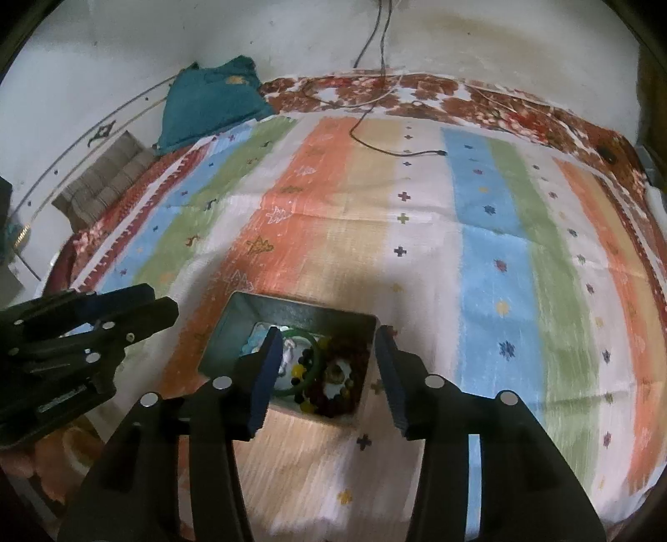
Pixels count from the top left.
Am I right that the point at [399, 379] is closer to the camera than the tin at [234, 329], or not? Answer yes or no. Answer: yes
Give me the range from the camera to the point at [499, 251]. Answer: 0.293 metres
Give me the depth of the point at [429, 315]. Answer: 0.262 metres
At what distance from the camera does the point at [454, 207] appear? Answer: 0.357 metres
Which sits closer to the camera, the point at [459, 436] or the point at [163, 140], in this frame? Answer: the point at [459, 436]
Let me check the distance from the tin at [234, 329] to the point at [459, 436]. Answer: 0.226 metres
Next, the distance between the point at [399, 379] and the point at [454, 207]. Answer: 0.351 metres
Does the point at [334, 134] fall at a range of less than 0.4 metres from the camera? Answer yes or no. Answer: no
